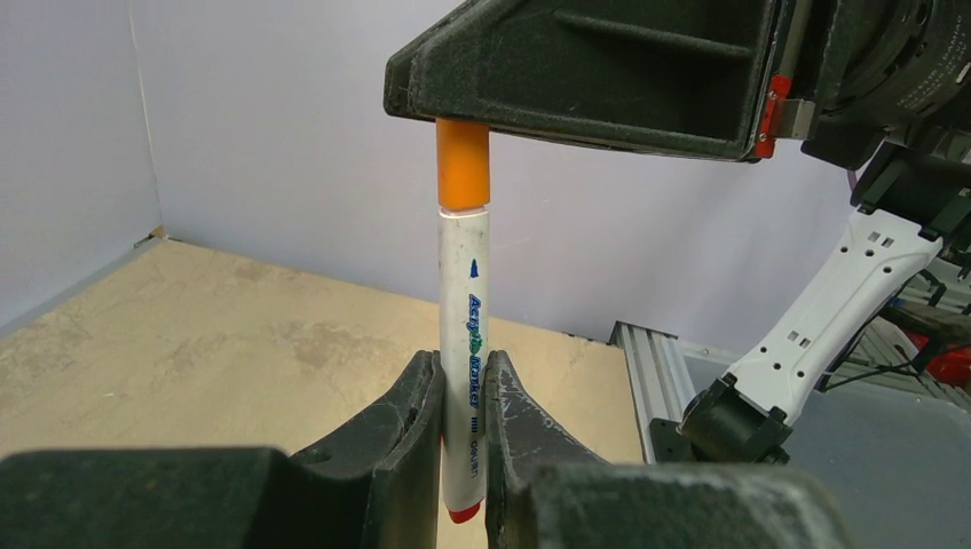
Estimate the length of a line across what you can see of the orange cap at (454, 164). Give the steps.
True size ≈ 1.1 cm
Edges: (437, 165), (487, 164)
Size in pixels = sqrt((487 - 437)^2 + (165 - 164)^2) = 50 px
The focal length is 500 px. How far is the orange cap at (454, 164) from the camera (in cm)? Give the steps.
Depth = focal length * true size / size in pixels = 500 * 1.1 / 50 = 11.0 cm
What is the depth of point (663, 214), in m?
0.674
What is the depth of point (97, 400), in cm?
47.5
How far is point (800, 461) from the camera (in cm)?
60.2
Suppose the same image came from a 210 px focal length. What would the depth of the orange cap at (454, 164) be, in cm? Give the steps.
Depth = focal length * true size / size in pixels = 210 * 1.1 / 50 = 4.6 cm
